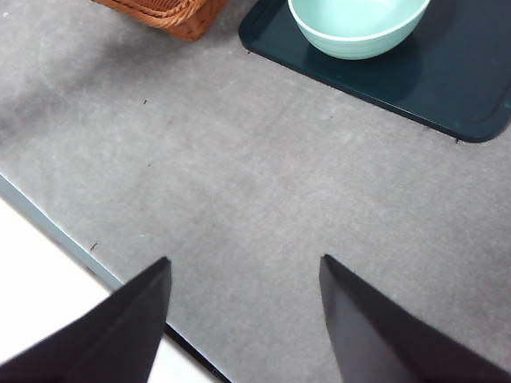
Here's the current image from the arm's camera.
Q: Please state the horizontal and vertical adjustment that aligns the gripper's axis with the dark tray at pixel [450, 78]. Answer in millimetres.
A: Aligning the claw with the dark tray at pixel [450, 78] in the end effector's frame takes 175 mm right and 25 mm up.
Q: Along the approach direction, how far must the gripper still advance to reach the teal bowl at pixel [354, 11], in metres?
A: 0.316 m or so.
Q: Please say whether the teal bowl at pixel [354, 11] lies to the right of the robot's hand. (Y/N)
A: Y
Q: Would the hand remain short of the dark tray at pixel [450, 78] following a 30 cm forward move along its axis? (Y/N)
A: N
